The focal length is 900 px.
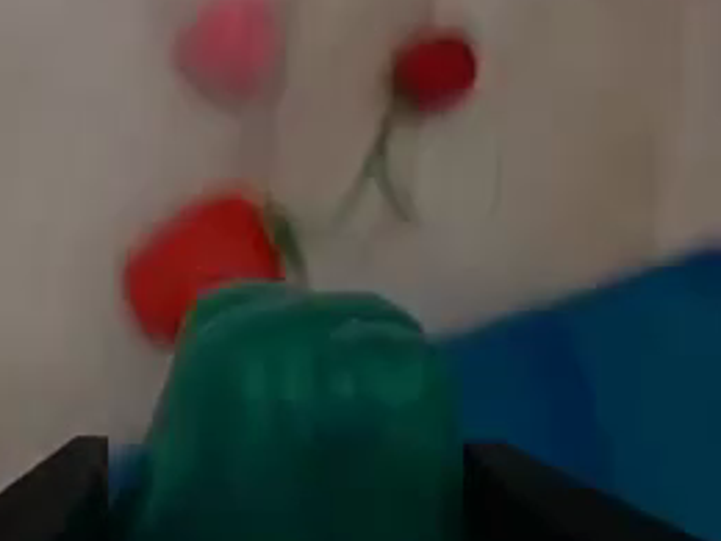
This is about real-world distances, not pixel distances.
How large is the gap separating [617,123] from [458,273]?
7.8 cm

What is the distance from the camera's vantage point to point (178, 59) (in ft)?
0.820

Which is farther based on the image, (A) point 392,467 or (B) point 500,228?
(B) point 500,228

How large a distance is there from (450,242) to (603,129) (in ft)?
0.227

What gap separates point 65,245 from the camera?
0.229m

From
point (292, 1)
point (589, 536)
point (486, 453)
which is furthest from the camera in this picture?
point (292, 1)

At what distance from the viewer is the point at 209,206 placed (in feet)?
0.734

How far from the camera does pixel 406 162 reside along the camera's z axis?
0.277m

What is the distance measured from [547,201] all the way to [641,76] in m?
0.058

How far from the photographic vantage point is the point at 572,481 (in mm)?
97

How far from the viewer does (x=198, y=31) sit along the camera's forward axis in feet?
0.826

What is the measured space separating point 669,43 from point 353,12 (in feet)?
0.380

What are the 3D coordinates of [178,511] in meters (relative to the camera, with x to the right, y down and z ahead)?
(-0.019, 0.025, 0.090)

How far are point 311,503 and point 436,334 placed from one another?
0.610ft

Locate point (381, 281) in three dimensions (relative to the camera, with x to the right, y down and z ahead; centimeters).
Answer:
(0.5, 0.4, 26.8)

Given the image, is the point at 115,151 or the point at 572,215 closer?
the point at 115,151

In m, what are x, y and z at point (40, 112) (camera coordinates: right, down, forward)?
(-0.085, -0.042, 0.231)

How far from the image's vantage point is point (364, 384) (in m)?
0.095

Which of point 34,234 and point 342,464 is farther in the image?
point 34,234

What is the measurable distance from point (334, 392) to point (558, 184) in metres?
0.220

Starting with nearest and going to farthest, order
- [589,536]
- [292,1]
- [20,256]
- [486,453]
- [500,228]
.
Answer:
[589,536], [486,453], [20,256], [292,1], [500,228]

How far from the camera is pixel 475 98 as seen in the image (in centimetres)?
29.0

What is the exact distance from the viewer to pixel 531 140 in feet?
0.975
